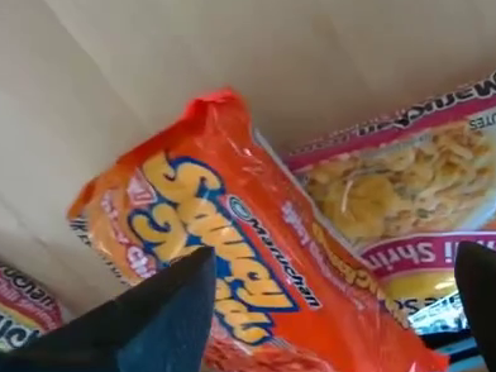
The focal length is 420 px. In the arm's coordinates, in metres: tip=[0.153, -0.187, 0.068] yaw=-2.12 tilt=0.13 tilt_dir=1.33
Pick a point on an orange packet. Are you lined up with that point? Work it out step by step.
Orange packet: at (229, 277)
Where the gripper would land: (337, 196)
Offset right in the picture ~ -0.038 m
Offset up in the picture ~ -0.027 m
Picture right, in the arm's axes = (cos(yaw), sin(yaw)) = (cos(-2.12), sin(-2.12)) = (-0.522, -0.853)
Picture up, in the arm's axes = (-sin(yaw), cos(yaw)) = (0.853, -0.522)
Move = offset right * picture right + offset up * picture up = -0.038 * (-0.522, -0.853) + (-0.027) * (0.853, -0.522) = (-0.003, 0.047) m
Goal = tip + move = (0.153, -0.187) + (-0.003, 0.047) = (0.150, -0.140) m
Distance to move = sqrt((-0.003)**2 + 0.047**2) = 0.047 m
Lined up (within 0.02 m)? 0.047 >= 0.02, so no
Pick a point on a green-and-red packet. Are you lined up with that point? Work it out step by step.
Green-and-red packet: at (457, 190)
Where the gripper would land: (337, 196)
Offset right in the picture ~ 0.042 m
Offset up in the picture ~ 0.007 m
Picture right, in the arm's axes = (cos(yaw), sin(yaw)) = (cos(-2.12), sin(-2.12)) = (-0.522, -0.853)
Picture up, in the arm's axes = (-sin(yaw), cos(yaw)) = (0.853, -0.522)
Move = offset right * picture right + offset up * picture up = 0.042 * (-0.522, -0.853) + 0.007 * (0.853, -0.522) = (-0.016, -0.039) m
Goal = tip + move = (0.153, -0.187) + (-0.016, -0.039) = (0.137, -0.226) m
Distance to move = sqrt((-0.016)**2 + (-0.039)**2) = 0.042 m
Lined up (within 0.02 m)? 0.042 >= 0.02, so no
